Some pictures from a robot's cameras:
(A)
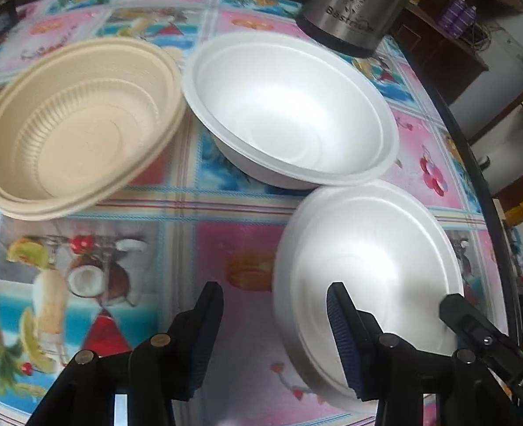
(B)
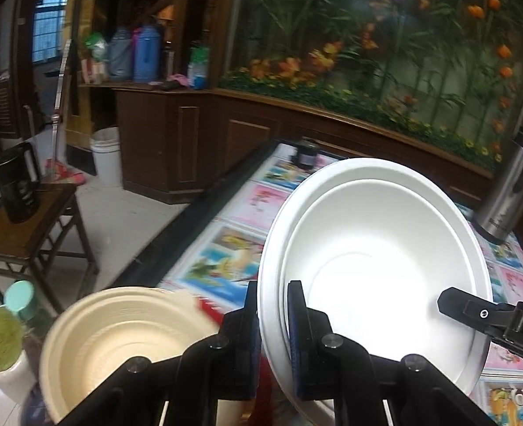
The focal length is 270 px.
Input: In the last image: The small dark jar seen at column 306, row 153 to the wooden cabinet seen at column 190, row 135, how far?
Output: 1.030 meters
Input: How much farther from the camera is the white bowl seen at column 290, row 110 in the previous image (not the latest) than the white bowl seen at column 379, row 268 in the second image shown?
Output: 0.061 meters
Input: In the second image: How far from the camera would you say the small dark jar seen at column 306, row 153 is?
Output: 0.600 meters
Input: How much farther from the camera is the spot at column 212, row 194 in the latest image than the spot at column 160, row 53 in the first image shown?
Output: 0.326 meters
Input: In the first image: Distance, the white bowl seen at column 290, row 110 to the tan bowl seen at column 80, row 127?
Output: 0.168 meters
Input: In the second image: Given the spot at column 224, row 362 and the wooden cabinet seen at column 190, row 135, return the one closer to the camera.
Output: the spot at column 224, row 362
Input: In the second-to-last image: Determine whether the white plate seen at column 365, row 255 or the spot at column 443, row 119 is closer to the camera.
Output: the white plate seen at column 365, row 255
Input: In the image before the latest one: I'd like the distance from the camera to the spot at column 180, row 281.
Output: 0.140 meters
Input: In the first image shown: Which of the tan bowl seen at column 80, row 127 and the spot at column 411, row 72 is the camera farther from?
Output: the spot at column 411, row 72
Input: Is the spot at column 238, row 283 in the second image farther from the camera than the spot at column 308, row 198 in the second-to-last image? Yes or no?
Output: yes
